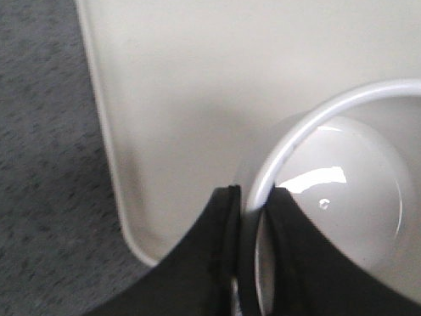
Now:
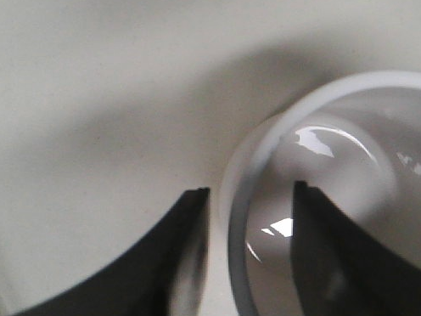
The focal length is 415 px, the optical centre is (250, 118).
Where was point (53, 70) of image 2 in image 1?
[174, 13]
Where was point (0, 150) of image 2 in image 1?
[136, 50]
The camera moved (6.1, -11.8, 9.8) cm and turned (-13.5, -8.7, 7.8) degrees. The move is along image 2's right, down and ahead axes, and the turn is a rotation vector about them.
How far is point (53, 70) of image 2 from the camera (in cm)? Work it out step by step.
Match in image 1: (174, 13)
Lens distortion: small
With the camera's turn undone = (174, 13) rotated by (13.5, 8.7, -7.8) degrees = (213, -88)
Disparity in x = 213 - 53 = 160 px
Pixels from centre = 213 - 250 = -37 px
Depth = (focal length · move right - pixels from centre · move ahead) / disparity = (415 · 6.1 - (-37) · 9.8) / 160 = (2531.5 - (-362.6)) / 160 = 2894.1 / 160 = 18.1 cm
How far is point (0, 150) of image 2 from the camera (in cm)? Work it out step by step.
Match in image 1: (136, 50)
Lens distortion: small
With the camera's turn undone = (136, 50) rotated by (13.5, 8.7, -7.8) degrees = (181, -39)
Disparity in y = -39 - 150 = -189 px
Pixels from centre = -39 - 118 = -157 px
Depth = (focal length · move down - pixels from centre · move ahead) / disparity = (415 · (-11.8) - (-157) · 9.8) / (-189) = (-4897 - (-1538.6)) / (-189) = -3358.4 / (-189) = 17.8 cm
